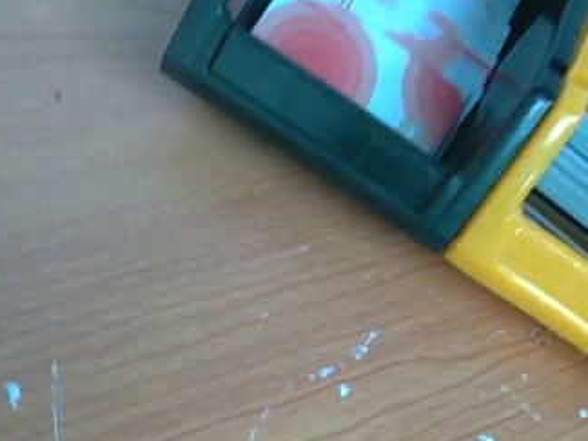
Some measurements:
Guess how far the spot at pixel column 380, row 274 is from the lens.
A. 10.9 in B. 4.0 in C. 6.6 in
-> A
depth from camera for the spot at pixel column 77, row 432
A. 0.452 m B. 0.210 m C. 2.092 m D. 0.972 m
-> B
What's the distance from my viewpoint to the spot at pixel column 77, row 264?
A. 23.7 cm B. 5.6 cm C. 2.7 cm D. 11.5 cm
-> A
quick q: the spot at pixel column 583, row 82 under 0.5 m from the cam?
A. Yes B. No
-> A
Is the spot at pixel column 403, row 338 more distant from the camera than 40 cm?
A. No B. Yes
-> A
